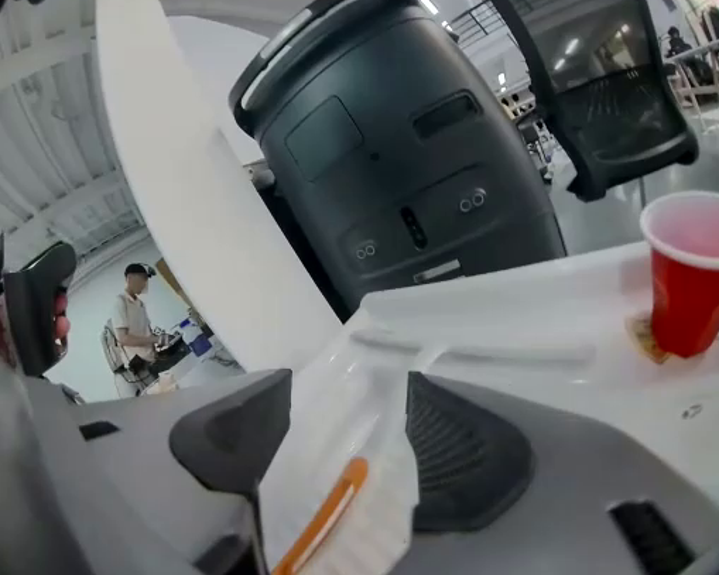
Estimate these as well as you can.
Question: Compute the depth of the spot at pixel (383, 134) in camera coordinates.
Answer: about 32.8 cm

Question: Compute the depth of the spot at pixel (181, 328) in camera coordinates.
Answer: about 58.7 cm

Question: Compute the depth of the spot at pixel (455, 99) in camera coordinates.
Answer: about 27.1 cm

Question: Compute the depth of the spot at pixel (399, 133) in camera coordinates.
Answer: about 32.1 cm

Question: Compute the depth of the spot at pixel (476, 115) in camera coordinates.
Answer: about 27.7 cm

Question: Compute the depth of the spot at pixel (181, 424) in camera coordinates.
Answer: about 4.3 cm

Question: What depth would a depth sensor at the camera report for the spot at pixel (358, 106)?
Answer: about 31.3 cm

